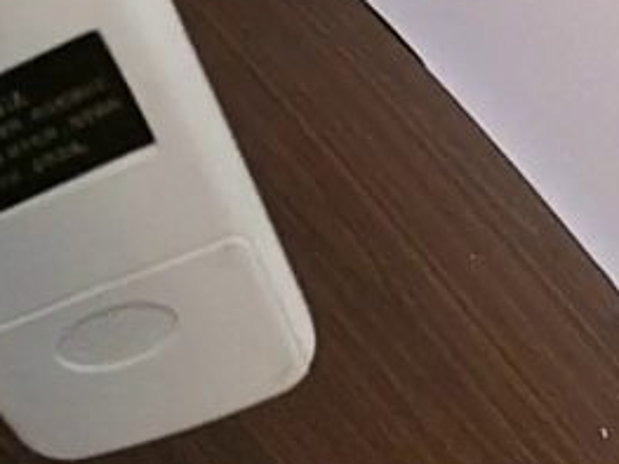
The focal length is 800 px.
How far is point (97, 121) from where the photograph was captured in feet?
0.311

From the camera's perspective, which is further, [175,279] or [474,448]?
[474,448]

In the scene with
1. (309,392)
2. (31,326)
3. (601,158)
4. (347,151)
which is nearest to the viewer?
(31,326)

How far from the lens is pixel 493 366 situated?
43.4 centimetres

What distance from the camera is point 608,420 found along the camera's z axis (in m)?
0.483

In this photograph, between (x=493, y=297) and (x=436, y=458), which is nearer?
(x=436, y=458)

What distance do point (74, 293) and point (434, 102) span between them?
19.74 inches

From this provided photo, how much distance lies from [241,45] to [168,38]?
15.15 inches

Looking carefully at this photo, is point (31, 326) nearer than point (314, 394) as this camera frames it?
Yes

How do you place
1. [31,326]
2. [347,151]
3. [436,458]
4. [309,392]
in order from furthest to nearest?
[347,151], [436,458], [309,392], [31,326]

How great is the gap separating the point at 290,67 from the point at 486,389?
223 mm

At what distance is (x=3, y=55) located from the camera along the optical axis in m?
0.087

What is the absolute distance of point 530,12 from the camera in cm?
58.8

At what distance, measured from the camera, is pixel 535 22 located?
58.8cm

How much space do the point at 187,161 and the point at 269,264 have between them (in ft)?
0.072

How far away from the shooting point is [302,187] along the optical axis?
16.60 inches

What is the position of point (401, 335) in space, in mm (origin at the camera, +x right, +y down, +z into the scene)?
(47, 52, 400)

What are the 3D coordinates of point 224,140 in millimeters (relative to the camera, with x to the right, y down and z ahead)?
(-11, -12, 106)

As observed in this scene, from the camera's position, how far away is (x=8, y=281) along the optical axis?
0.345 ft

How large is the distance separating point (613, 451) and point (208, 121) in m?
0.444

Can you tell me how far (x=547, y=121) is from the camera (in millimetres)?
611

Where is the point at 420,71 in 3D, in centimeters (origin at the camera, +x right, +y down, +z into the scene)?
(8.6, -12.2, 60.2)

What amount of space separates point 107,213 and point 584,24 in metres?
0.548
